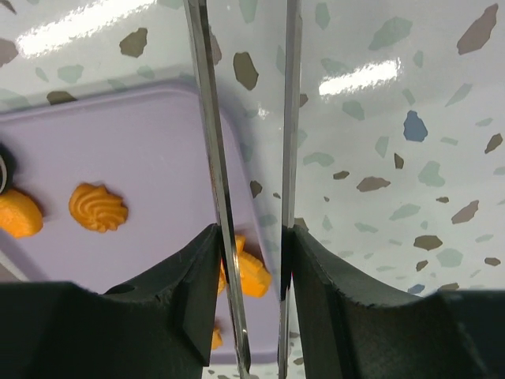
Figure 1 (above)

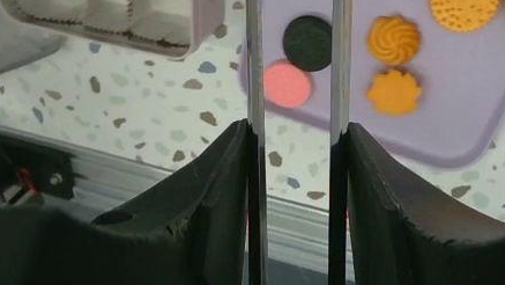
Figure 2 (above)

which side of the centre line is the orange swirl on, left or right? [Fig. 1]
left

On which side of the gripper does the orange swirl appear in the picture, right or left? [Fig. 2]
right

